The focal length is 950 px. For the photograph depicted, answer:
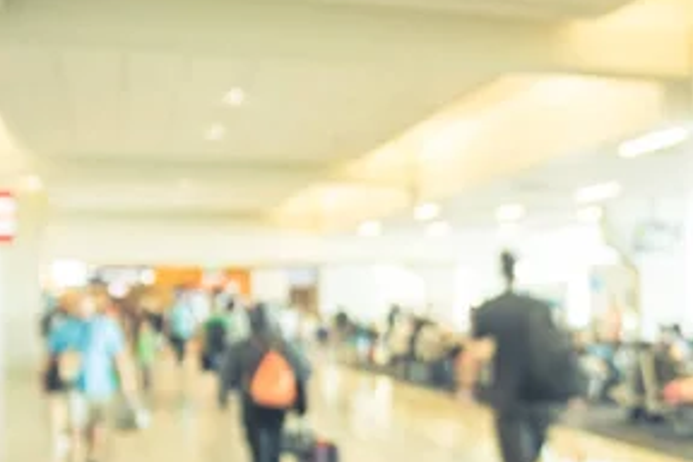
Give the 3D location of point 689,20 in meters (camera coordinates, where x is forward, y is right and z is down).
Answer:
(10.03, 3.62, -2.22)

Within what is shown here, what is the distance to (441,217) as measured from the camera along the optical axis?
2263 cm

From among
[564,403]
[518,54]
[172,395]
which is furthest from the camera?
[172,395]

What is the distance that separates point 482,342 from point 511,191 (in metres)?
12.3

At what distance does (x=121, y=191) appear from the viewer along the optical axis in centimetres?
2326

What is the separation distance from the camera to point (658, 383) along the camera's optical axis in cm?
1177

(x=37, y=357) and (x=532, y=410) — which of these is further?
(x=37, y=357)

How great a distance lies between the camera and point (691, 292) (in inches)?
973

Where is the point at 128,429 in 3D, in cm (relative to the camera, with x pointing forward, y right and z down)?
(1170, -264, 243)

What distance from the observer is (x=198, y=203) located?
2646 cm

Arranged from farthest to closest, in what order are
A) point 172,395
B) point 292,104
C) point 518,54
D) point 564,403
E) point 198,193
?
point 198,193, point 172,395, point 292,104, point 518,54, point 564,403

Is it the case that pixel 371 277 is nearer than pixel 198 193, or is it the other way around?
pixel 198 193

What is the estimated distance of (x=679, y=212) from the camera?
21.1 m

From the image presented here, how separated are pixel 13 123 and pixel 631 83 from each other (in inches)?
337

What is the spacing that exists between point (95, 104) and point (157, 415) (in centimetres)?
474

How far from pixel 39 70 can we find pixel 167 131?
13.6 ft

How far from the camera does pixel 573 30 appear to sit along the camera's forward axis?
9.40 metres

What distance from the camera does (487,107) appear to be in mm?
14738

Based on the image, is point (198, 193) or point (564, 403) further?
point (198, 193)

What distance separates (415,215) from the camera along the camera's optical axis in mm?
22149

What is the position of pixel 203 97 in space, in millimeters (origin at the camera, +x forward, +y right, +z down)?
(12535, -1802, -1680)

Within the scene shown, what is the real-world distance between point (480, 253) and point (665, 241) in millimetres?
14273

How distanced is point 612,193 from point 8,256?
13728 mm
